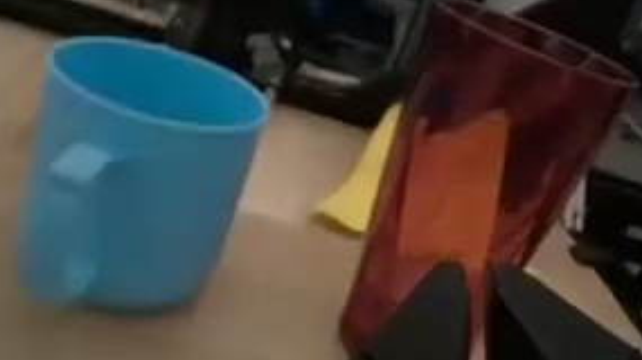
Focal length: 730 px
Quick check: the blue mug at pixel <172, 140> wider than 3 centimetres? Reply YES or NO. YES
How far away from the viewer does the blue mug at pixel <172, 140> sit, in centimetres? 25.7 centimetres
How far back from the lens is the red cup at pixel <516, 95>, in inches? 10.2 inches
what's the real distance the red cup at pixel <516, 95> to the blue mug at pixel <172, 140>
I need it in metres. 0.123 metres
